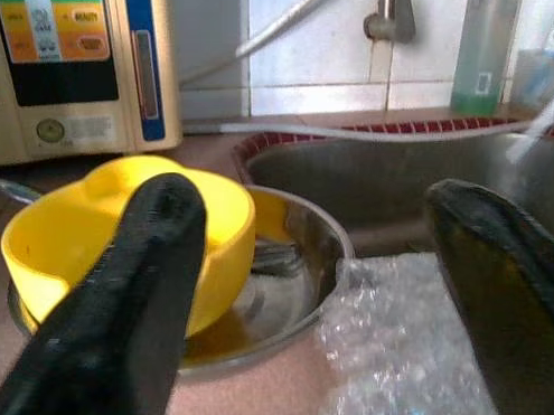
The distance between the lens and the point at x=130, y=32 is 341mm.
The depth of the soap bottle at x=484, y=39 is 549mm.
Between the point at x=10, y=237 and the point at x=159, y=414, the one closer to the camera is the point at x=159, y=414.
The camera is separated from the point at x=432, y=211 by 96mm.
Comparing the point at x=537, y=321 and the point at x=457, y=96, the more distant object is the point at x=457, y=96.
From the viewpoint of this photo, the point at x=321, y=312 is 184mm away.
